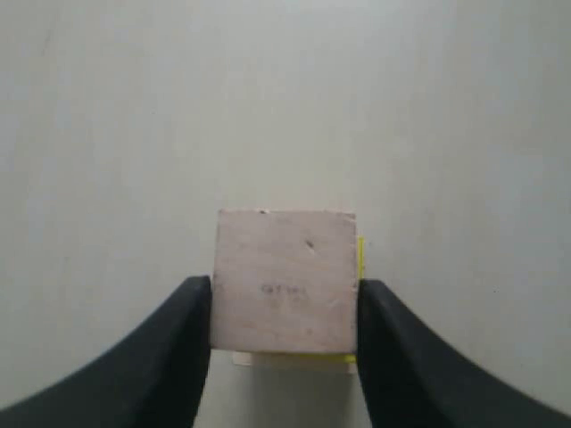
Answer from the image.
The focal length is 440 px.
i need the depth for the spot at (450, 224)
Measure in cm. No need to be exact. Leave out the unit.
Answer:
35
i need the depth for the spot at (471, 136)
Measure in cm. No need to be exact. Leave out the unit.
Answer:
37
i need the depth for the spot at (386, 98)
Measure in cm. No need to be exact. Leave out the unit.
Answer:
39
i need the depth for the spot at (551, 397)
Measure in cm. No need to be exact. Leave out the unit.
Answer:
32
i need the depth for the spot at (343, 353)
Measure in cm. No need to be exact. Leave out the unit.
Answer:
8
